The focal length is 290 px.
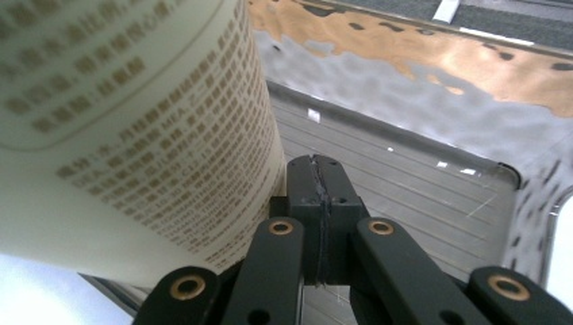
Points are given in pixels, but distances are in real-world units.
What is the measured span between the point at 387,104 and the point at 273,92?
8.1 cm

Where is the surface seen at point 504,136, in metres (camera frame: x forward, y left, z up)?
(0.156, -0.117, 0.014)

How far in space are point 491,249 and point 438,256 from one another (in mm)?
27

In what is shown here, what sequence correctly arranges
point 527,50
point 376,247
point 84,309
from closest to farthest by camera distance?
point 376,247 → point 527,50 → point 84,309

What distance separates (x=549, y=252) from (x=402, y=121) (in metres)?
0.098

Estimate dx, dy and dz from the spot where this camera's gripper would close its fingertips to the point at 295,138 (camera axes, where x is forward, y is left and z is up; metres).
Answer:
(0.084, 0.003, 0.022)

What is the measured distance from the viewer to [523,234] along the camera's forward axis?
0.455 ft

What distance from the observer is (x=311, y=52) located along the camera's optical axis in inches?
7.03

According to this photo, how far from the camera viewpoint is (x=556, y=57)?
119 millimetres

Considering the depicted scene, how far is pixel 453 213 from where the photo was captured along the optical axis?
6.34 inches

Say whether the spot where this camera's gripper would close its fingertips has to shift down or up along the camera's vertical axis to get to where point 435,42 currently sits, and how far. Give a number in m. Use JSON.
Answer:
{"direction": "up", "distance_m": 0.062}

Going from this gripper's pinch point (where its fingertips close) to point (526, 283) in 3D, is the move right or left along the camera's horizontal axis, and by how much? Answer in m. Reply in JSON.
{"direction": "right", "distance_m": 0.038}

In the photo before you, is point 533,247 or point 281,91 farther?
point 281,91

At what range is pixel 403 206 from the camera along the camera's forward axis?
6.54 inches

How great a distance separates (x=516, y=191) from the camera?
0.162 metres

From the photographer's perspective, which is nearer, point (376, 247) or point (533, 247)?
point (376, 247)

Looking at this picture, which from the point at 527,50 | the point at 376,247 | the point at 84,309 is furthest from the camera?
the point at 84,309

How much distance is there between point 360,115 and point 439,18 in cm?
120.1

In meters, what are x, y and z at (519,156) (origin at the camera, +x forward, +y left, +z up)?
(0.160, -0.128, 0.003)

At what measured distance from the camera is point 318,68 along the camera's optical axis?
186mm

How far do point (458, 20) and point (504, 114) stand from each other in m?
1.262

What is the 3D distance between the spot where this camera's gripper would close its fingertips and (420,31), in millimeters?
88

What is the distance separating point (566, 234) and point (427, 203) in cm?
5.8

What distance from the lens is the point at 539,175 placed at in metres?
0.148

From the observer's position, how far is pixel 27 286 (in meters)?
0.168

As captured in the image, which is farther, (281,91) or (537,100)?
(281,91)

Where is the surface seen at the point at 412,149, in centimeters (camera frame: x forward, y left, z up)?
(18.2, -7.9, 0.8)
